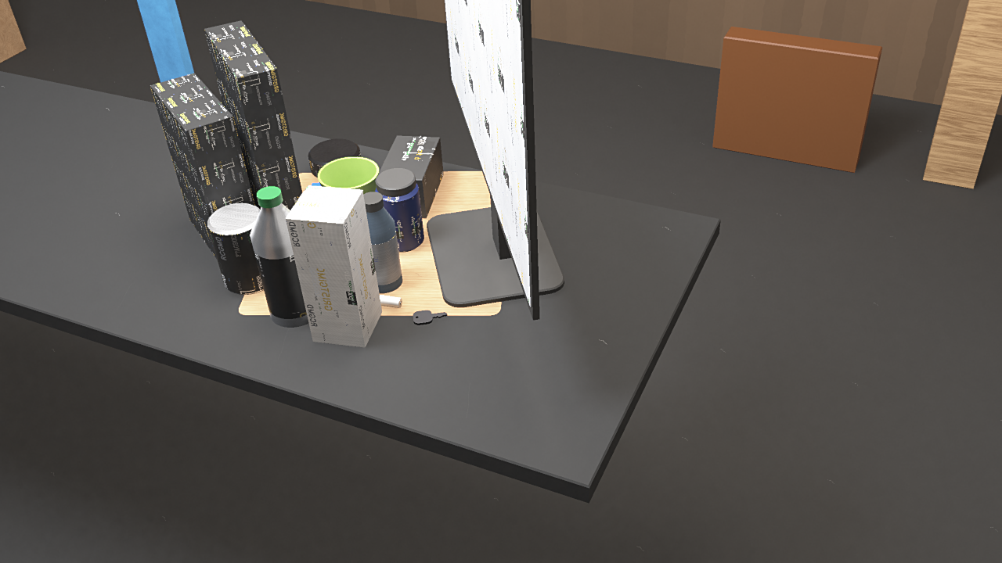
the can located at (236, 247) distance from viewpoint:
1.3 m.
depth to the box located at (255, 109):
1.3 m.
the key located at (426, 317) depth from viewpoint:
1.3 m.
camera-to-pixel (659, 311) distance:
1.3 m.
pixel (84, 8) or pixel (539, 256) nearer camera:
Pixel (539, 256).
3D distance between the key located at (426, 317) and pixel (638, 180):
1.8 m.
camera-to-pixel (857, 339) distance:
2.4 m.
